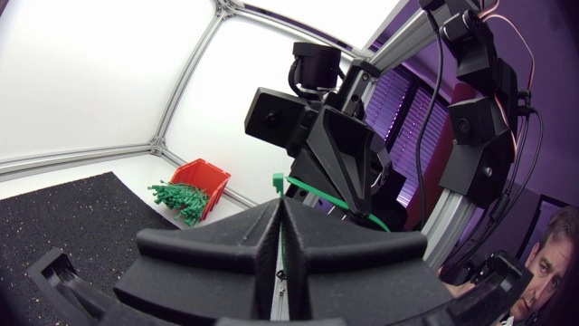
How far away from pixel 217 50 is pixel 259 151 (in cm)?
49.8

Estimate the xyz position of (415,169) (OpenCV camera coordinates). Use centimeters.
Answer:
(183.1, 29.9, 235.3)

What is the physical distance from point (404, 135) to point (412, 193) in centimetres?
82.5

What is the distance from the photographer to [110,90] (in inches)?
18.84

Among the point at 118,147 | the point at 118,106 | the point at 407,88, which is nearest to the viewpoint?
the point at 118,106

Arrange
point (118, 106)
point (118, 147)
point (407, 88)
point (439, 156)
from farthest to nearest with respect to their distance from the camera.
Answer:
point (407, 88) > point (439, 156) > point (118, 147) > point (118, 106)

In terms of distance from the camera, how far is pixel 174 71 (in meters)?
0.768

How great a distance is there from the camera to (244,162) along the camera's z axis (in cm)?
85.4

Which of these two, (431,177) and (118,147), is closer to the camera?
(118,147)

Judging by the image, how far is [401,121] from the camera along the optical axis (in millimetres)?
2261

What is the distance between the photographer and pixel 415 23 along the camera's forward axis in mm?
350

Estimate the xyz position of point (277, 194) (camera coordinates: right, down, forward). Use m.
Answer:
(-0.016, 0.196, 0.850)

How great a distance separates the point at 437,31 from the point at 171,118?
3.260 ft

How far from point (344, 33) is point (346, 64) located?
15.7 cm

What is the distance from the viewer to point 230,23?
31.86 inches

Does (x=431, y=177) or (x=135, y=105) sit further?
(x=431, y=177)

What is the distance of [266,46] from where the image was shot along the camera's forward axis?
80.9cm

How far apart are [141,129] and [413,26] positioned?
1026mm

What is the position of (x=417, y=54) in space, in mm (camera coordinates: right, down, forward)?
(1673, -1139, 1922)

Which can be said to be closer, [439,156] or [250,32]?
[250,32]

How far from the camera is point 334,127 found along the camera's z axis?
17.1 centimetres

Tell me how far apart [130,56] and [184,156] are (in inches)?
20.13

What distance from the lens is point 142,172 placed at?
0.635 m
